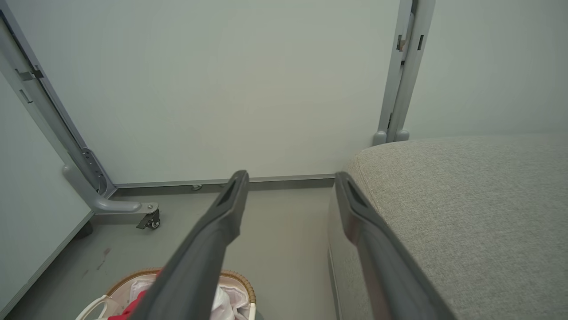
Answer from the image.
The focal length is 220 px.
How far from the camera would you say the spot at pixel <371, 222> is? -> roughly 7.7 cm
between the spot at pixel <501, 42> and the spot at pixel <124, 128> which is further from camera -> the spot at pixel <124, 128>
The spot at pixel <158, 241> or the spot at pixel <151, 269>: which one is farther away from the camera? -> the spot at pixel <158, 241>
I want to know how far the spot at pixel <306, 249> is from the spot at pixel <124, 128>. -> roughly 66.4 cm
